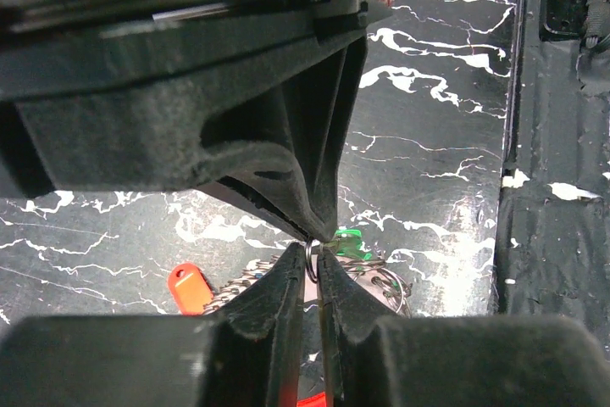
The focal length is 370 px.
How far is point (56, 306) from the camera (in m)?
0.25
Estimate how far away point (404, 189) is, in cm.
25.5
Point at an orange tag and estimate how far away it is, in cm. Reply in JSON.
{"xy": [188, 286], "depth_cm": 23.9}
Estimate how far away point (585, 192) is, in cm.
24.2
